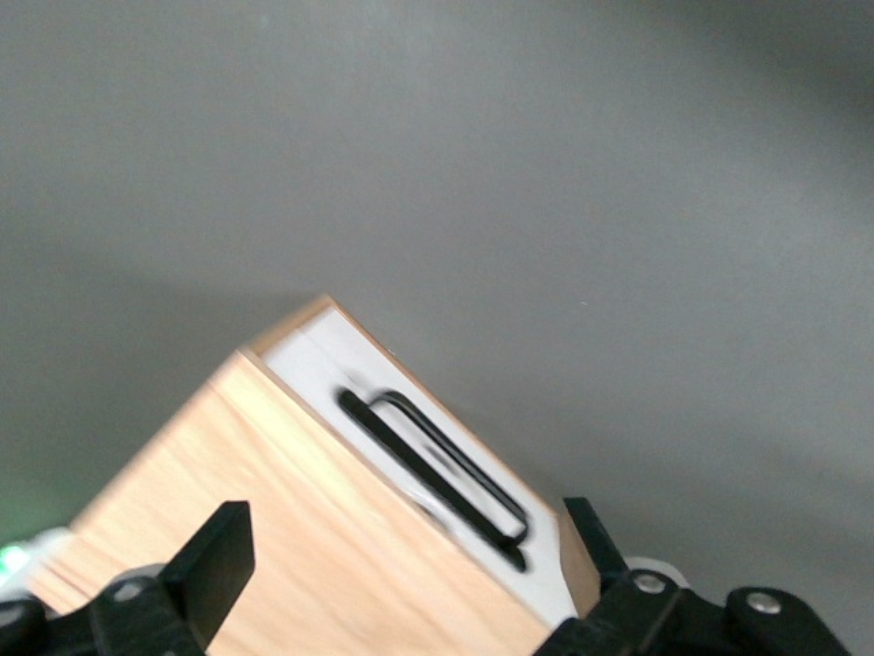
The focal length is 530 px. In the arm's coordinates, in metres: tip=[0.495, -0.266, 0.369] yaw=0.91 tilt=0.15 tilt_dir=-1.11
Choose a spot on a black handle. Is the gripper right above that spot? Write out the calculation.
Black handle: at (353, 406)
Spot straight below the gripper: (454, 313)
Error right in the picture: about -0.068 m
Error up in the picture: about -0.038 m
Picture right, in the arm's axes = (cos(yaw), sin(yaw)) = (cos(0.91), sin(0.91)) = (0.614, 0.790)
Picture up, in the arm's axes = (-sin(yaw), cos(yaw)) = (-0.790, 0.614)
Move = error right * picture right + error up * picture up = -0.068 * (0.614, 0.790) + (-0.038) * (-0.790, 0.614) = (-0.012, -0.077) m
New position = tip + move = (0.495, -0.266) + (-0.012, -0.077) = (0.483, -0.343) m
Length of the move = sqrt((-0.012)^2 + (-0.077)^2) = 0.078 m
Lined up (within 0.02 m)? 0.078 >= 0.02, so no
